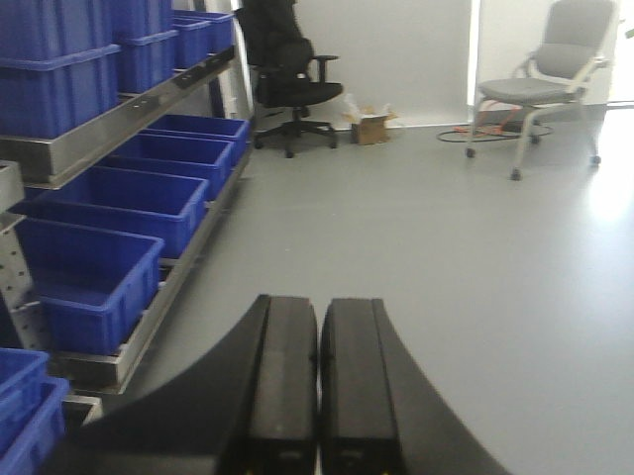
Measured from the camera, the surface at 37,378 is 0.98 m away.
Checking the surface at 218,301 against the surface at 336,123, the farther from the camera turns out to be the surface at 336,123.
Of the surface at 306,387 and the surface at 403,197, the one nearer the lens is the surface at 306,387.
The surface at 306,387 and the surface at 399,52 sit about 3.81 m from each other.
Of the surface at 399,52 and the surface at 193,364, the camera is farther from the surface at 399,52.
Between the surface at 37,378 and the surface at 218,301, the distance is 0.89 m.
